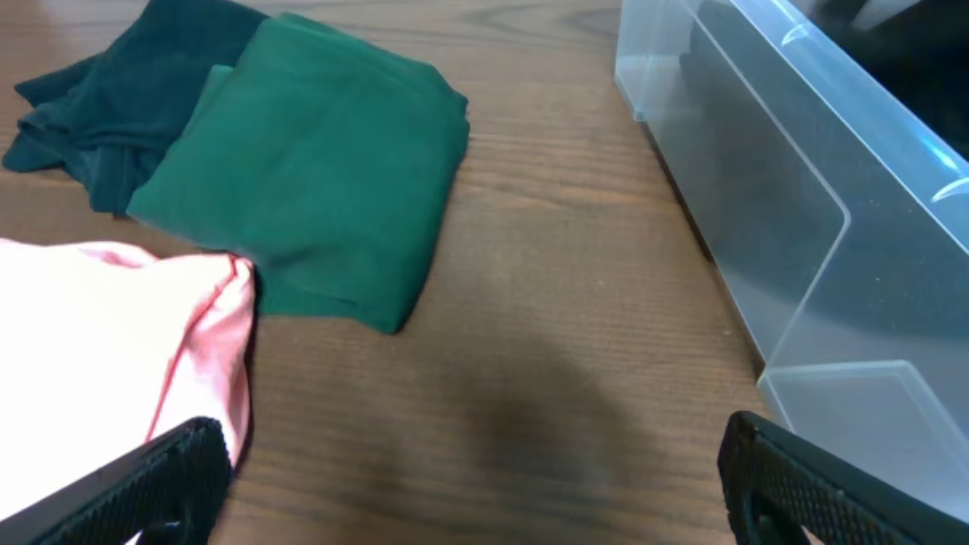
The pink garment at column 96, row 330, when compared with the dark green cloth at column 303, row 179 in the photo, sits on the left.
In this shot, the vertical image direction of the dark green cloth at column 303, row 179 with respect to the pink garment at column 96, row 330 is up.
